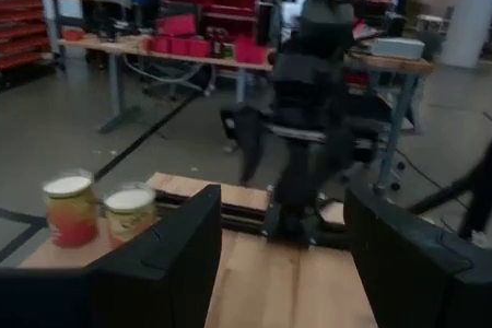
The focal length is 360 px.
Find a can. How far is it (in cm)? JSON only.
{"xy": [70, 197], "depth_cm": 48.8}
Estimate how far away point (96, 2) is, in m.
4.478
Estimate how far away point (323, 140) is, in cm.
40.3
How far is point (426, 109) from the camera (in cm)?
458.8
